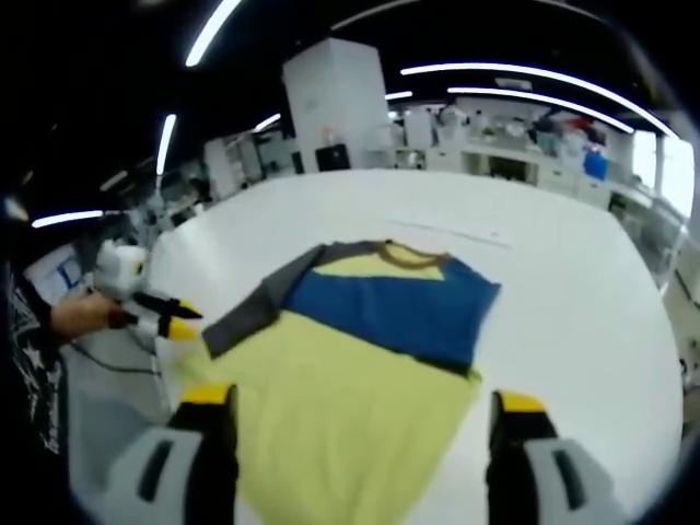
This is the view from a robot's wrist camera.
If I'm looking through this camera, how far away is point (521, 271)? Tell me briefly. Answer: I'd say 1.0 feet.
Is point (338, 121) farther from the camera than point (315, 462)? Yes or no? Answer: yes
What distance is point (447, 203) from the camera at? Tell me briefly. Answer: Roughly 1.9 feet.
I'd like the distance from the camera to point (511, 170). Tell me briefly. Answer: Somewhere near 7.3 feet.
